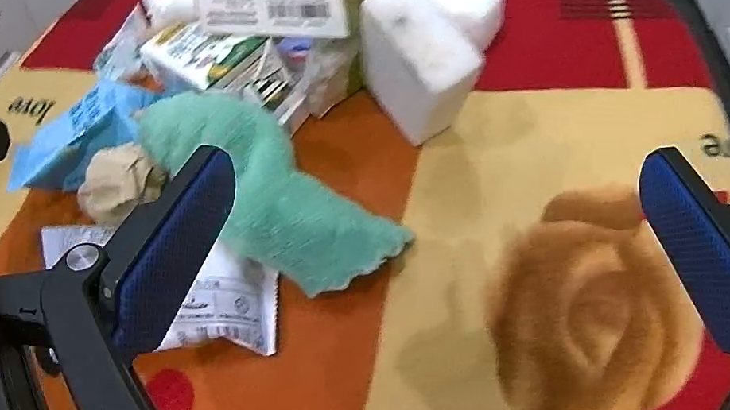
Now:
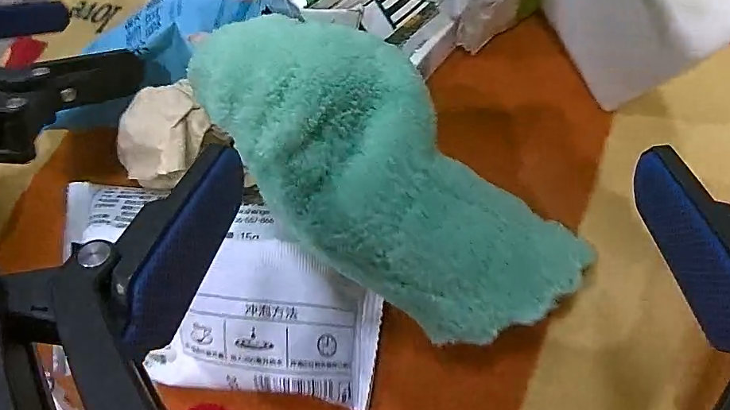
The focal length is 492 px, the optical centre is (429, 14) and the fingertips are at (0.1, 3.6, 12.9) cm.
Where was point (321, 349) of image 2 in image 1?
[238, 307]
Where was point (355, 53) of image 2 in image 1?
[240, 111]
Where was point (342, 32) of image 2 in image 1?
[231, 101]
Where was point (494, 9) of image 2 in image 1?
[327, 83]
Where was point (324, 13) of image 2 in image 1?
[219, 92]
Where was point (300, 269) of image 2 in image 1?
[220, 254]
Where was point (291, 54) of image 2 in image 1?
[203, 112]
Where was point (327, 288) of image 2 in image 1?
[238, 267]
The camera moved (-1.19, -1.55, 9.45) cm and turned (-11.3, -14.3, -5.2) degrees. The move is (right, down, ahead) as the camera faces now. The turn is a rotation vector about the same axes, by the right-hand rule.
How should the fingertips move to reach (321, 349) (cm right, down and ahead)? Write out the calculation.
Same point in image 1: (238, 307)
Lens distortion: large, but it mostly cancels out here
With the camera's turn undone = (238, 307) rotated by (11.3, 14.3, 5.2) degrees = (362, 164)
Shift in y = 164 - 349 = -185 px
Pixels from centre = 164 - 14 = 150 px
Depth = (focal length * move down - pixels from centre * move ahead) / shift = (492 * (-1.55) - 150 * 9.45) / (-185) = (-762.6 - 1417.5) / (-185) = -2180.1 / (-185) = 11.8 cm
Right of the camera ~ -3.2 cm
Down from the camera ~ 9.9 cm
From the fingertips = (right, down, depth) - fingertips = (-3.2, 9.9, 11.8) - (0.1, 3.6, 12.9) = (-3.3, 6.3, -1.1) cm
Between the fingers? no
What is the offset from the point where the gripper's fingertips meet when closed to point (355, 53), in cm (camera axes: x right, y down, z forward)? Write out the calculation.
Same point in image 1: (240, 111)
Lens distortion: too large to triangulate
Depth ~ 13.5 cm
Right of the camera = (x - centre x) * depth / focal length = (355 - 429) * 13.5 / 492 = -2.0 cm
Down from the camera = (y - centre y) * depth / focal length = (53 - 14) * 13.5 / 492 = 1.1 cm
From the fingertips = (right, down, depth) - fingertips = (-2.0, 1.1, 13.5) - (0.1, 3.6, 12.9) = (-2.1, -2.5, 0.6) cm
Between the fingers? no
